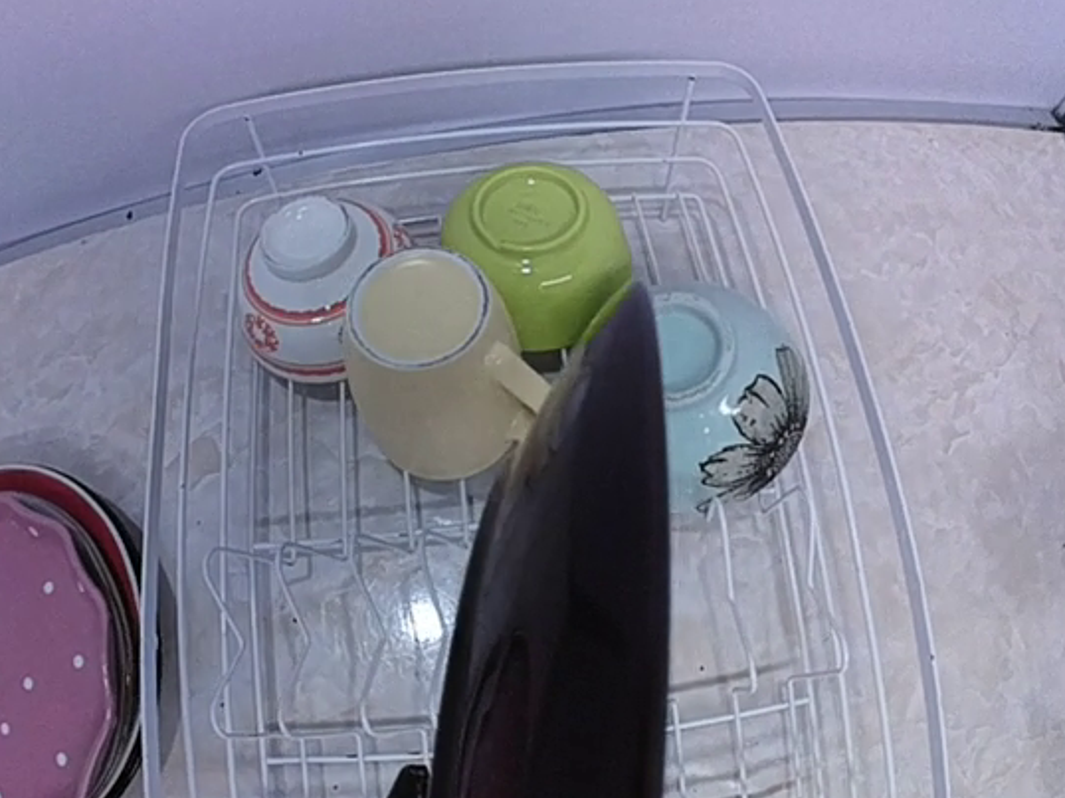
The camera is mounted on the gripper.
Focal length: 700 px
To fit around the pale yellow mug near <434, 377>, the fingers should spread 7.5 cm.
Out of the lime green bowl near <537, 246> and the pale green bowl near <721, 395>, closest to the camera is the pale green bowl.
